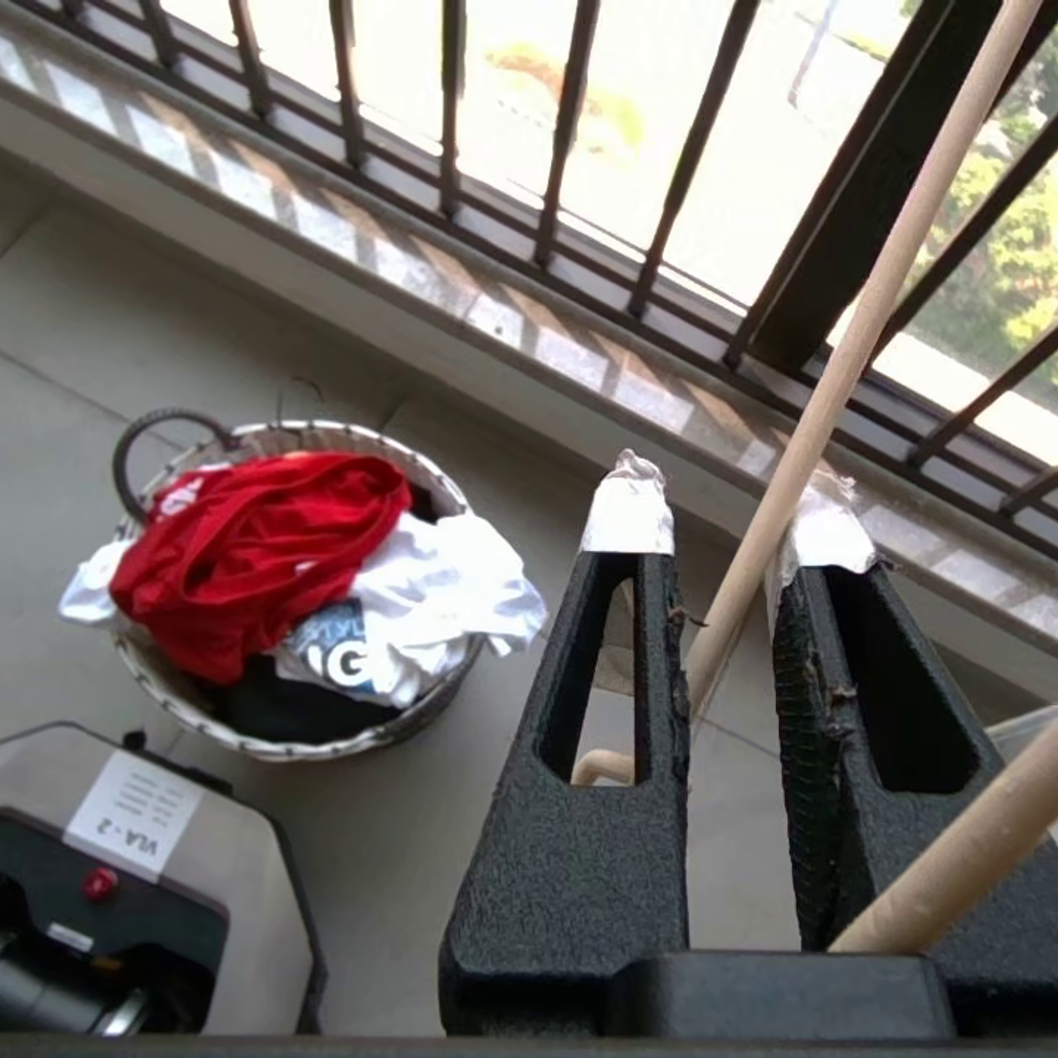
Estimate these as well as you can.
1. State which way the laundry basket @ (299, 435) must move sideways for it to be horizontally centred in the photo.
Right
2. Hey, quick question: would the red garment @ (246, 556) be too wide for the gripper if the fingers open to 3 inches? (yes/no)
Yes
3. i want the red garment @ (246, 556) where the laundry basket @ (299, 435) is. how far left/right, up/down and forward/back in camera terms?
0.0 inches to the right, then 5.0 inches up, then 5.5 inches forward
